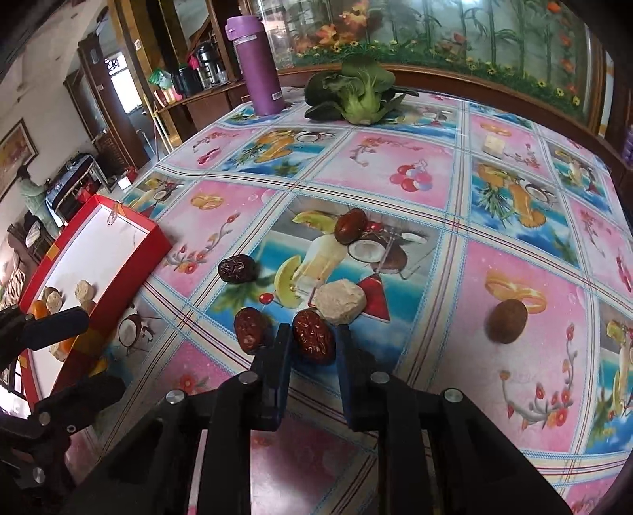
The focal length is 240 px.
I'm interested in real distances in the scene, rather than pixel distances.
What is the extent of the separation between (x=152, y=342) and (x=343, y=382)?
0.143m

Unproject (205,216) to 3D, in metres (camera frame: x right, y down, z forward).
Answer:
(-0.106, -0.051, 0.220)

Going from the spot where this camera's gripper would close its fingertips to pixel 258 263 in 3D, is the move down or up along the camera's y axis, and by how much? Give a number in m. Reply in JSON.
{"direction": "up", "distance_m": 0.040}

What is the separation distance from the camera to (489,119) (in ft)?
0.855

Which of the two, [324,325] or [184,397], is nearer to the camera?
[184,397]

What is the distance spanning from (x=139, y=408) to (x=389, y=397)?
159 mm

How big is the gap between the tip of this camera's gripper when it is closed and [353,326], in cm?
2.2

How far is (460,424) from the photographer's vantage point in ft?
0.166

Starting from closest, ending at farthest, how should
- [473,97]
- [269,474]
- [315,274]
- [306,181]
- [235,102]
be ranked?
1. [269,474]
2. [315,274]
3. [306,181]
4. [473,97]
5. [235,102]

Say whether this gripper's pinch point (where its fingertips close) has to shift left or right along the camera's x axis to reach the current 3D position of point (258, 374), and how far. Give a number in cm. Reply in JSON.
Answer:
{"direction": "left", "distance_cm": 2.1}

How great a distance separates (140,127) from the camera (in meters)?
2.818

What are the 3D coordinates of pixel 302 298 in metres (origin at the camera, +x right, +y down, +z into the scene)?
(-0.007, 0.018, 0.148)

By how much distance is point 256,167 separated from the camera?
0.845ft

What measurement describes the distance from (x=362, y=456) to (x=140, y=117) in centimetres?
494.8

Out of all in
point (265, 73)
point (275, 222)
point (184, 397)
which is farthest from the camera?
point (265, 73)

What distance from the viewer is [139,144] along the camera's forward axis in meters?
2.522

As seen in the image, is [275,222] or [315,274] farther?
[275,222]

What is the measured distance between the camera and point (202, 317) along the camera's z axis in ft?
0.495

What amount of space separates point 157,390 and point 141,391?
1.7 cm

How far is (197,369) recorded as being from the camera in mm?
128

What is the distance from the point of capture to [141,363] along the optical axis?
13.4 centimetres

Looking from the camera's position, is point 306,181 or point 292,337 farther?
point 306,181

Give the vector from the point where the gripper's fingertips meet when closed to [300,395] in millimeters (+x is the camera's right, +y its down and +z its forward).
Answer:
(-8, 29, -17)

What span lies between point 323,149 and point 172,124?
201.2cm

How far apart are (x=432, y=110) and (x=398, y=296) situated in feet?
1.122

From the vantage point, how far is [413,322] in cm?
12.6

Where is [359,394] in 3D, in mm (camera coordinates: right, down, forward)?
(15, 42, 73)
